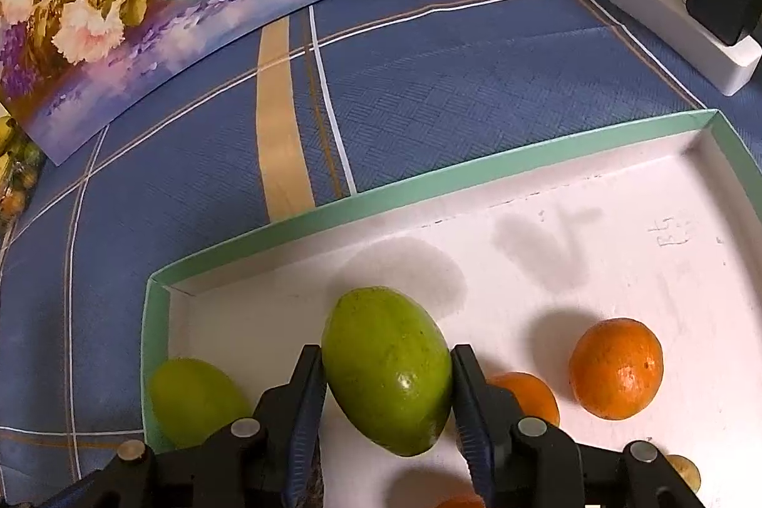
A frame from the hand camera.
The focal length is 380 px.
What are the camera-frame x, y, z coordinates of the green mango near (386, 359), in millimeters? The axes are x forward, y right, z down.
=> (97, 1, 26)
